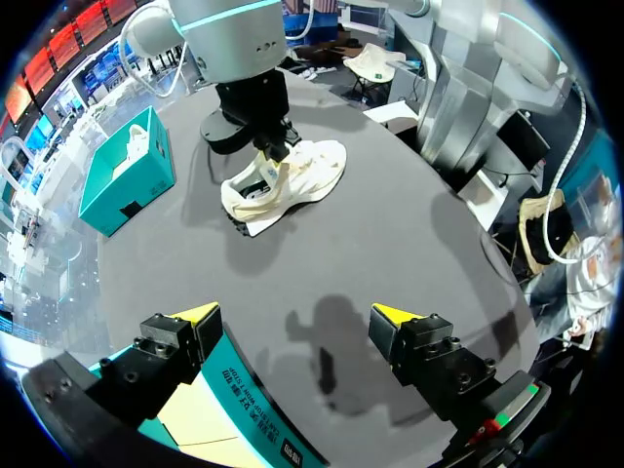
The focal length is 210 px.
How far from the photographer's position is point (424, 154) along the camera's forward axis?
73.8 centimetres

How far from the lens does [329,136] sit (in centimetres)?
51.7

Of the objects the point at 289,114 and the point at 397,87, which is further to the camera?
the point at 397,87

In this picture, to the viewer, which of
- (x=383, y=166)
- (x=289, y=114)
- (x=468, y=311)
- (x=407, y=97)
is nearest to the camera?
(x=468, y=311)

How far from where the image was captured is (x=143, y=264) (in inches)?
15.16

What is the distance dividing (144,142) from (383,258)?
0.726m

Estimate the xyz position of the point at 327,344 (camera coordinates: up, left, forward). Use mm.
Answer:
(-189, -37, 314)

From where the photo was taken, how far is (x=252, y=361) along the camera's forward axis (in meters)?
0.303

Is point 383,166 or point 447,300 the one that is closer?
point 447,300

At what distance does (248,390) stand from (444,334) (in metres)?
0.304

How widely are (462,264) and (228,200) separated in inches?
19.36

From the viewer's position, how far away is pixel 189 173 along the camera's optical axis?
0.493m

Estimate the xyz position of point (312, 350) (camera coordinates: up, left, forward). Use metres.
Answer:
(-0.199, -0.012, 0.310)

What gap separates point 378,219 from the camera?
407 mm

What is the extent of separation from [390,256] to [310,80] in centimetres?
259.1

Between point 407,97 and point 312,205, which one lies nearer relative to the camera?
point 312,205

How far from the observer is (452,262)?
0.357m

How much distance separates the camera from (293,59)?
2470mm

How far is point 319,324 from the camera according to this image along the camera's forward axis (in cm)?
33.0

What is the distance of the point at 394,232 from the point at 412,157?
248 mm

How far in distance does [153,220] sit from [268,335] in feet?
1.348

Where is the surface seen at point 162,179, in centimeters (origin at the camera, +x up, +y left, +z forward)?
(14.2, 38.0, 43.9)

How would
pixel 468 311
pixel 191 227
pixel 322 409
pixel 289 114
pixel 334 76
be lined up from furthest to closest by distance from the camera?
pixel 334 76
pixel 289 114
pixel 191 227
pixel 468 311
pixel 322 409
